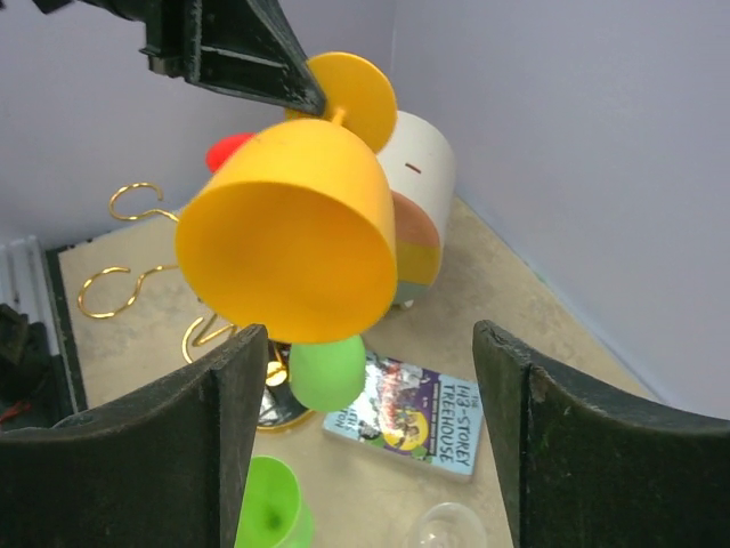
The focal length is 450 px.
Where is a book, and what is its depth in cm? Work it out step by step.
Pixel: (416, 413)
Edge pixels: (395, 455), (426, 369)
Size in the image = √((426 − 395)² + (455 − 369)²) = 91 px
Physical size ≈ 12.8 cm
Distance = focal length × physical size ÷ size in the image = 450 × 12.8 ÷ 91 = 63.3 cm
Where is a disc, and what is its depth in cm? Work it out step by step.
Pixel: (356, 86)
Edge pixels: (308, 64), (395, 122)
Size in the image = √((395 − 308)² + (122 − 64)²) = 105 px
Physical size ≈ 6.5 cm
Distance = focal length × physical size ÷ size in the image = 450 × 6.5 ÷ 105 = 27.9 cm
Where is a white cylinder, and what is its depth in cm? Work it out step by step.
Pixel: (416, 159)
Edge pixels: (411, 114), (430, 284)
Size in the image = √((430 − 411)² + (284 − 114)²) = 171 px
Physical size ≈ 23.7 cm
Distance = focal length × physical size ÷ size in the image = 450 × 23.7 ÷ 171 = 62.4 cm
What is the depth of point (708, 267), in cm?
52.9
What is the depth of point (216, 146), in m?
0.477
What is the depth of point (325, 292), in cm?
18.1
